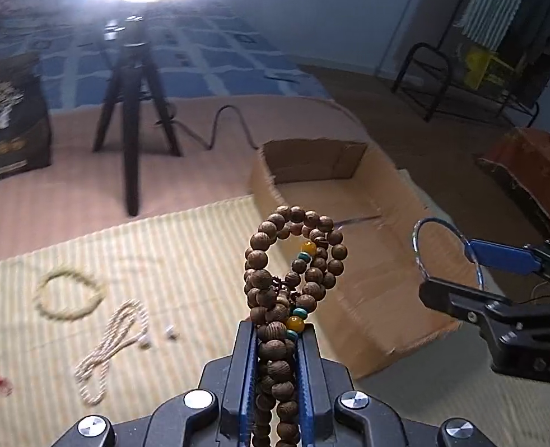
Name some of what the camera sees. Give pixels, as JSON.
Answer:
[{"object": "wooden bead bracelet", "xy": [279, 340]}, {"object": "pale bead bracelet", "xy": [69, 294]}, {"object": "pearl necklace", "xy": [110, 352]}]

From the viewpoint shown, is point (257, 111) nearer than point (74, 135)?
No

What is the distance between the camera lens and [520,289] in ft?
3.07

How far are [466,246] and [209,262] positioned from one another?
0.22m

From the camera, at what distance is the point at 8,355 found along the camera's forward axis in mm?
200

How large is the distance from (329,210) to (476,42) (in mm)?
1976

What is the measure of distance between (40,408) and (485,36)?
89.09 inches

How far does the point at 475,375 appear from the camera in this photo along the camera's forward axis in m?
0.30

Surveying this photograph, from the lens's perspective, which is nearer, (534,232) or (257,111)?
(257,111)

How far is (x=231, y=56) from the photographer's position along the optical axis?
76.5 cm

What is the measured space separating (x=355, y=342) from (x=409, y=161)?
1.20m

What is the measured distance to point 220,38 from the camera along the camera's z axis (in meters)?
0.86

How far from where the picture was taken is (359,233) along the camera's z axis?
15.44 inches

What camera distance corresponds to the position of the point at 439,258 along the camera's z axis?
35.6 cm

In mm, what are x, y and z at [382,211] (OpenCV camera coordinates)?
(137, -16, 426)

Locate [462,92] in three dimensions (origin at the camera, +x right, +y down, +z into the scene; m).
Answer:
(1.375, -0.986, 2.140)

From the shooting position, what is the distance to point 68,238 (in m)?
0.30

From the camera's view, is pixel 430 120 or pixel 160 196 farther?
pixel 430 120
